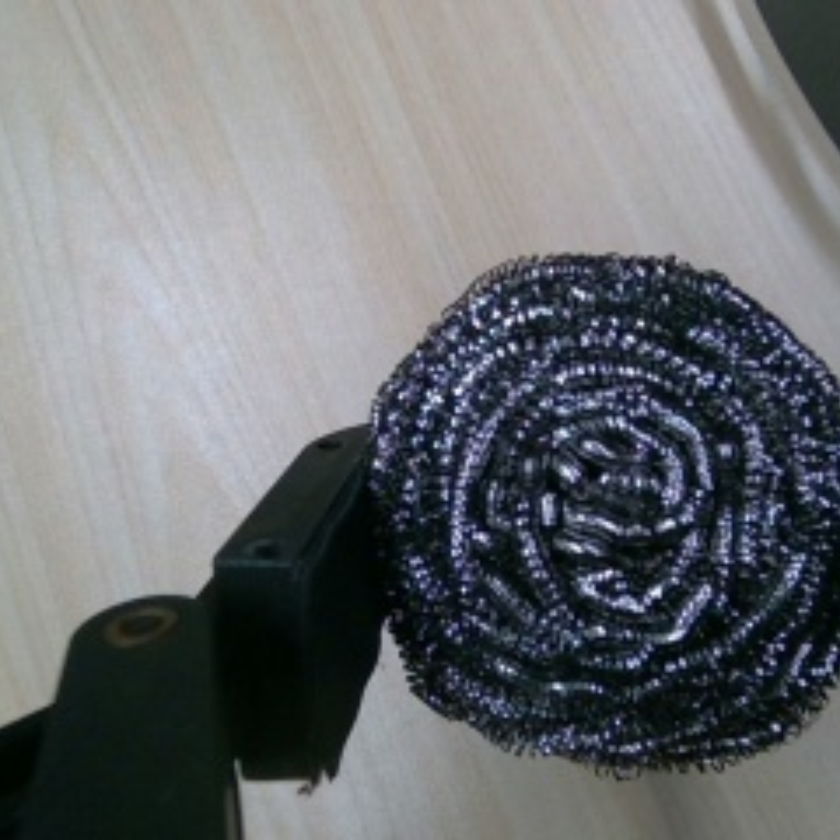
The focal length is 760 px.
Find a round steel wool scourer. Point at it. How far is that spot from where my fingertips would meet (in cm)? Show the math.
Where the fingertips would meet: pixel (591, 463), depth ≈ 11.2 cm
Round steel wool scourer: pixel (617, 425), depth ≈ 8.1 cm
Forward = object depth − fingertip depth = 8.1 − 11.2 = -3.1 cm
Right of the fingertips ≈ 0.0 cm
Down from the fingertips ≈ -0.6 cm
Straight-line distance = √(forward² + right² + down²) = √((-3.1)² + 0.0² + (-0.6)²) = 3.2 cm
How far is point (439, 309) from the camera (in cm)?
17.3
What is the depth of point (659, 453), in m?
0.081
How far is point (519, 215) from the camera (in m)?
0.175
